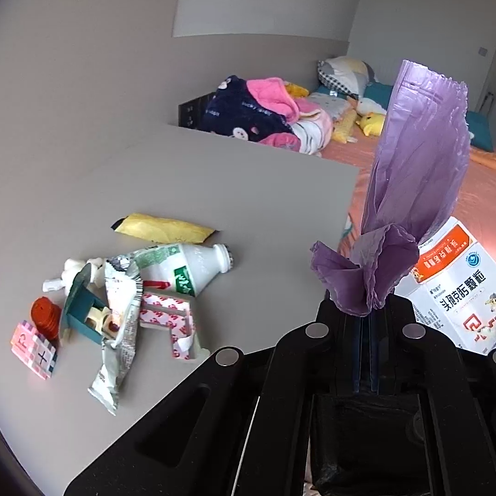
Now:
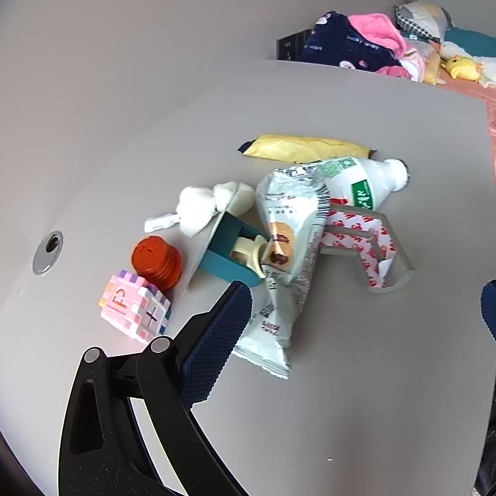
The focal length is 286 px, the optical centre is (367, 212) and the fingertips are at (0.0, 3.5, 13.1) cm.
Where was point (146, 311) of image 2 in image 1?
[38, 352]
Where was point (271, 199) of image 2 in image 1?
[108, 281]
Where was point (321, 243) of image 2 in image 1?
[140, 318]
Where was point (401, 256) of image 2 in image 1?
[199, 335]
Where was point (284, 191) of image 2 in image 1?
[114, 276]
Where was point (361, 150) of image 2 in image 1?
[202, 232]
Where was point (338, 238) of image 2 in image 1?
[156, 315]
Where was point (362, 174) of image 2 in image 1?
[183, 261]
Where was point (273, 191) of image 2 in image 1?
[107, 275]
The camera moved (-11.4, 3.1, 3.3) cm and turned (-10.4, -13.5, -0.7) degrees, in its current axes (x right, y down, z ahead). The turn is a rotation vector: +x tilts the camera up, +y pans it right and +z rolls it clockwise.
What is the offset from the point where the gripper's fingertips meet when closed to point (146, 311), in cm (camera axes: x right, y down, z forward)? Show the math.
Same point in image 1: (38, 352)
Lens distortion: too large to triangulate
Estimated depth ≈ 13.9 cm
Right of the camera ≈ -14.8 cm
Down from the camera ≈ 6.6 cm
Offset = (right, down, depth) − fingertips = (-14.8, 6.6, 13.9) − (0.0, 3.5, 13.1) = (-14.8, 3.1, 0.8) cm
Is that point where the fingertips would close? no
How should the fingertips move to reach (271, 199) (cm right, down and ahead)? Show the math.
Same point in image 1: (108, 281)
Lens distortion: too large to triangulate
Estimated depth ≈ 18.6 cm
Right of the camera ≈ -6.5 cm
Down from the camera ≈ -0.9 cm
Offset = (right, down, depth) − fingertips = (-6.5, -0.9, 18.6) − (0.0, 3.5, 13.1) = (-6.5, -4.4, 5.5) cm
Is that point where the fingertips would close? no
